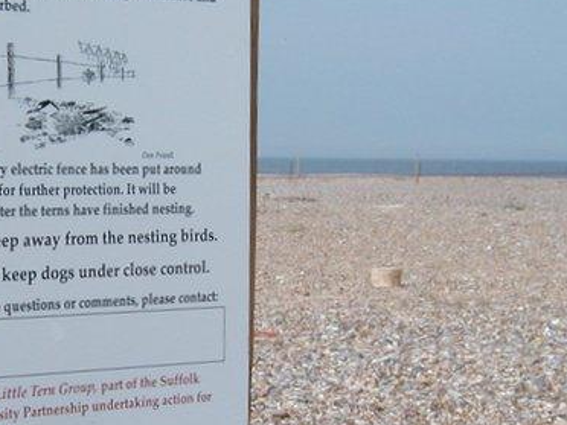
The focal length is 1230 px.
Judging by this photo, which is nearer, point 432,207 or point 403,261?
point 403,261

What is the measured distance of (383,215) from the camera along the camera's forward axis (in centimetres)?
2404

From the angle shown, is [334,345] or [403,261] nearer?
[334,345]

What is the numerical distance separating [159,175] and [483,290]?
974 cm

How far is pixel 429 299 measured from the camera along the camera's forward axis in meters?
11.7

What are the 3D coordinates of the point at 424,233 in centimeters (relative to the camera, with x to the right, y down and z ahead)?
(226, 34, 1984)

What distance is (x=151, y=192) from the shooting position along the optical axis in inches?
133

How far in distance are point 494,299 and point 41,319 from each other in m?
9.07

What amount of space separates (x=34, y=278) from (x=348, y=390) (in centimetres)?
429

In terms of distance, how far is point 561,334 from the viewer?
371 inches

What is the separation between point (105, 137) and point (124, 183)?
0.14 metres

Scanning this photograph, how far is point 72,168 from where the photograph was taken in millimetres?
3249

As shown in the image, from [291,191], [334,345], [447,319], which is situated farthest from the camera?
[291,191]

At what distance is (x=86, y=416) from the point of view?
3311 mm

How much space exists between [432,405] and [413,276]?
7157 millimetres

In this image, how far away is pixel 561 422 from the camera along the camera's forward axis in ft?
21.9

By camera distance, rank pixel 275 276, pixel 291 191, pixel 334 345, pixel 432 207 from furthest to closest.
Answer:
1. pixel 291 191
2. pixel 432 207
3. pixel 275 276
4. pixel 334 345

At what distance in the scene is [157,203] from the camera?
3384 millimetres

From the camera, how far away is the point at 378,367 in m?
7.87

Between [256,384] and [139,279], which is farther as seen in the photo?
[256,384]

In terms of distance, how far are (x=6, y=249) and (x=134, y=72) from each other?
1.95 ft

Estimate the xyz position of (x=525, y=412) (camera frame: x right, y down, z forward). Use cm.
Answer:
(134, 111, 690)

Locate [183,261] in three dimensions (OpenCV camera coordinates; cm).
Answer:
(-28, 14, 344)
